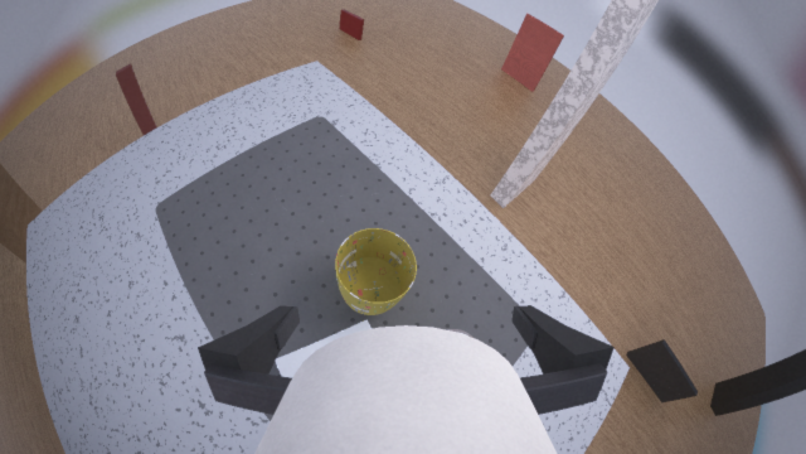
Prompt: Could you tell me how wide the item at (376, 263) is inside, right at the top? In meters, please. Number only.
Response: 0.091

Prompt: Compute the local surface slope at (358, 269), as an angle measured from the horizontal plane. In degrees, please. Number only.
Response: 1

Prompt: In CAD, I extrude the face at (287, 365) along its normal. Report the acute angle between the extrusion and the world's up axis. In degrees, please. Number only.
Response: 0

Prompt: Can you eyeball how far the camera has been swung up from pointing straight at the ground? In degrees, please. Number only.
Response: 33

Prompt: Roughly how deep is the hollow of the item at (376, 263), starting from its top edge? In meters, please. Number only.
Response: 0.071

